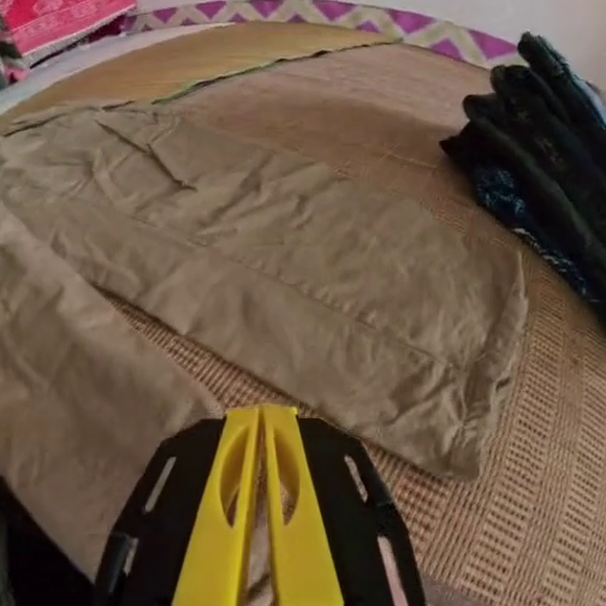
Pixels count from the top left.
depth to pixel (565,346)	375 mm
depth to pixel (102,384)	309 mm
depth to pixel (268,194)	491 mm
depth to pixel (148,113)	707 mm
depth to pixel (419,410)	305 mm
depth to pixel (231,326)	352 mm
